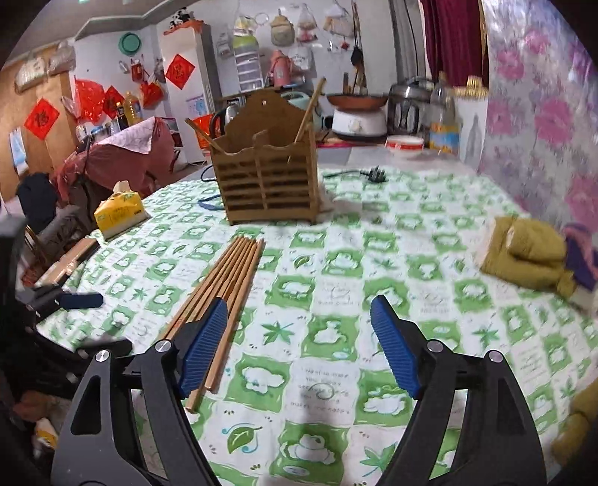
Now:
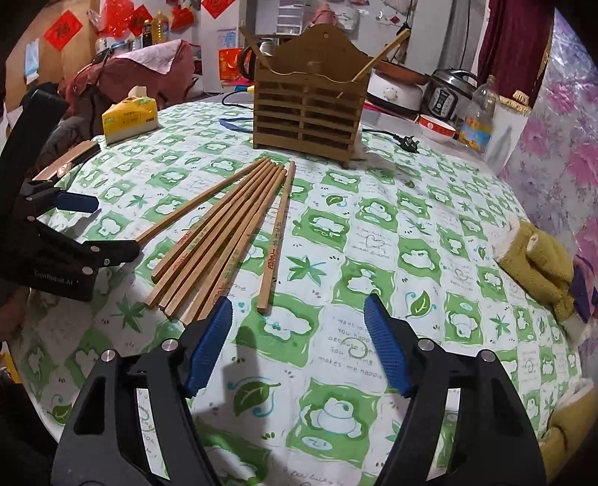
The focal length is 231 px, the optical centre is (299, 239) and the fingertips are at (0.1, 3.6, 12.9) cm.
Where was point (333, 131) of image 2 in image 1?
[292, 193]
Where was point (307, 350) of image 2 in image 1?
[281, 399]
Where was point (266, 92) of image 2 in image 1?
[226, 173]
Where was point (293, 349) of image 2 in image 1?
[270, 399]
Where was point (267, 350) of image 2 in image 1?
[250, 403]
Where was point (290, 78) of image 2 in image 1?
[241, 156]
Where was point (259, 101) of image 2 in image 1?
[222, 183]
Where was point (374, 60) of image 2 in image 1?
[306, 115]
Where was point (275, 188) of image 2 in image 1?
[248, 263]
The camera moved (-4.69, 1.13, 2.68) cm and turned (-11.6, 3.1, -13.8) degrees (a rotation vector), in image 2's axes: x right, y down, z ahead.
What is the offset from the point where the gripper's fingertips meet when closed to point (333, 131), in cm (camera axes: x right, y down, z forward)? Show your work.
In image 1: (292, 193)
Lens distortion: too large to triangulate
Depth ≈ 27.5 cm
Right of the camera ≈ 4.4 cm
Down from the camera ≈ -14.1 cm
Offset = (right, down, depth) − fingertips = (4.4, -14.1, 27.5) − (0.1, 3.6, 12.9) = (4.3, -17.7, 14.6) cm
Between the fingers? no
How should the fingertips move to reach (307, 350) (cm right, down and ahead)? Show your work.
In image 1: (281, 399)
Lens distortion: too large to triangulate
Depth ≈ 12.1 cm
Right of the camera ≈ 0.5 cm
Down from the camera ≈ 6.4 cm
Offset = (right, down, depth) − fingertips = (0.5, 6.4, 12.1) − (0.1, 3.6, 12.9) = (0.4, 2.8, -0.8) cm
Between the fingers? no
